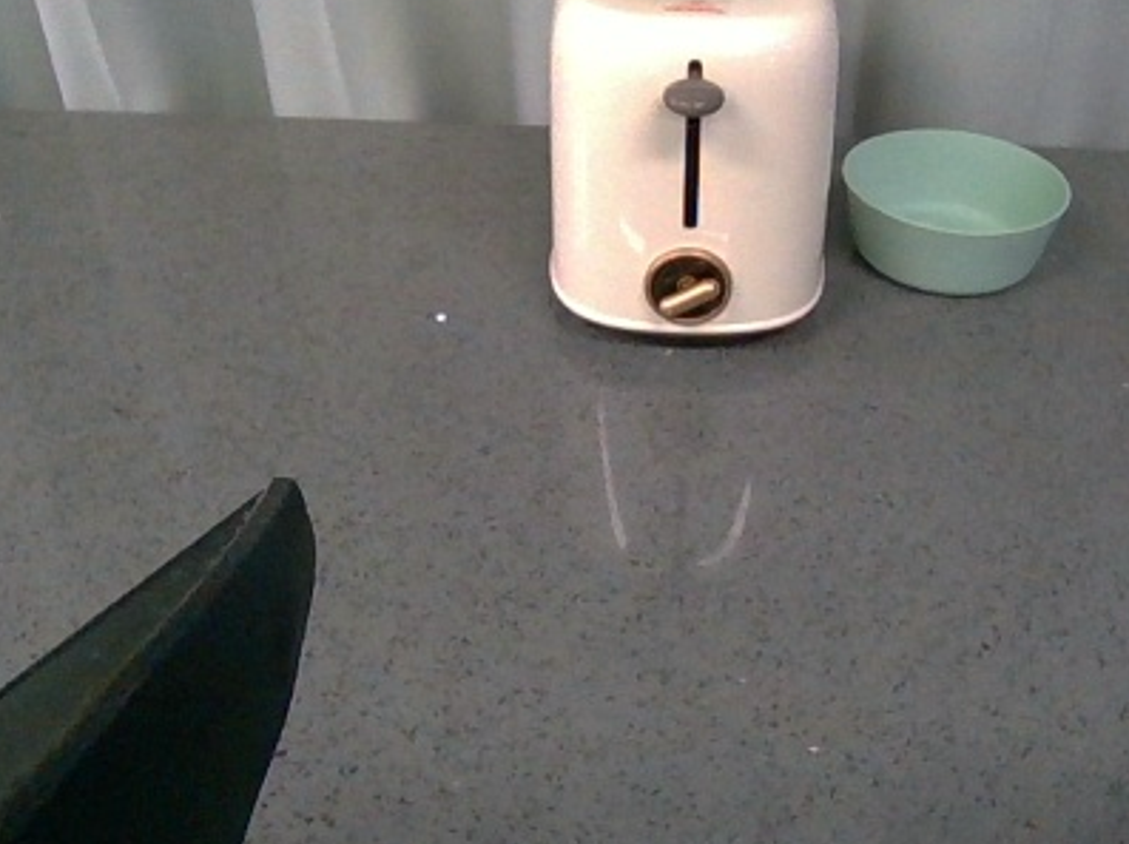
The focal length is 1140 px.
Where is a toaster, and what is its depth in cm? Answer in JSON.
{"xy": [695, 89], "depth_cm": 45.3}
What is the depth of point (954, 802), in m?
0.345
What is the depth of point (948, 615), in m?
0.409
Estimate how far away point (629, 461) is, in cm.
48.0
